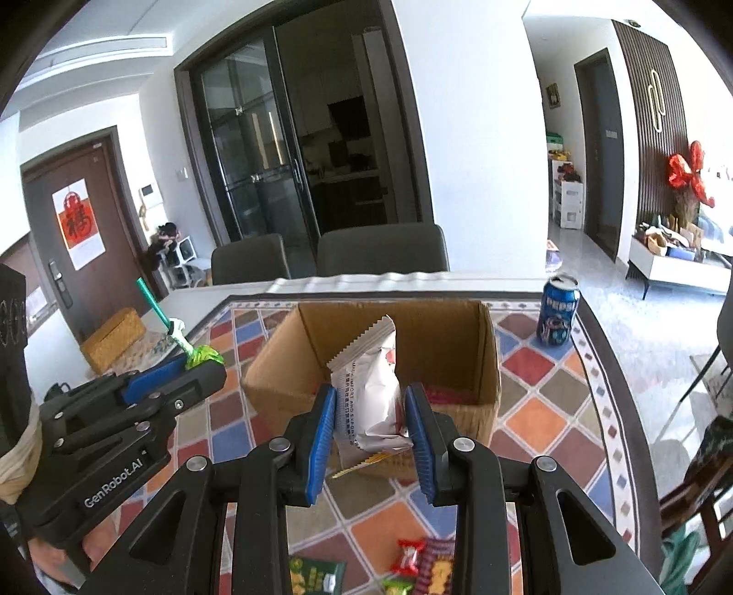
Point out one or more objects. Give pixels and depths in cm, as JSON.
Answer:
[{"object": "white snack packet", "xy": [374, 389], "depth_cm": 10.7}, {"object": "tablecloth", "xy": [541, 420], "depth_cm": 29.8}]

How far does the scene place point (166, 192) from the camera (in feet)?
5.535

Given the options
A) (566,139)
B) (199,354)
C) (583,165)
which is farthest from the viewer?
(566,139)

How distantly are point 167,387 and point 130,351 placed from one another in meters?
0.884

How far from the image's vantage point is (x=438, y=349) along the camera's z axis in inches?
13.17

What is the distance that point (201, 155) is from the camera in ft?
4.948

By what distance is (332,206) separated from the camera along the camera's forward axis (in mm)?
3398

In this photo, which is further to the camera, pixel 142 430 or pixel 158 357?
pixel 158 357

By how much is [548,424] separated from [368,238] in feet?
2.053

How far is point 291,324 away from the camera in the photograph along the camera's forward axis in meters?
0.337

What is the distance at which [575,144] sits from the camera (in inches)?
88.03

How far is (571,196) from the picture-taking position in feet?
8.131

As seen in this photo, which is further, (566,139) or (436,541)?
(566,139)

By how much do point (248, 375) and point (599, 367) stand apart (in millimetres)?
488

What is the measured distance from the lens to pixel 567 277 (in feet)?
1.210

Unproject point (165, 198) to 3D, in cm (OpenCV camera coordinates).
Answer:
(-167.8, -95.3, 172.2)

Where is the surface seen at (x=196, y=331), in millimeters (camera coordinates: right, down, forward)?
(-478, 46, 672)

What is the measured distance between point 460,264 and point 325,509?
137.2 cm
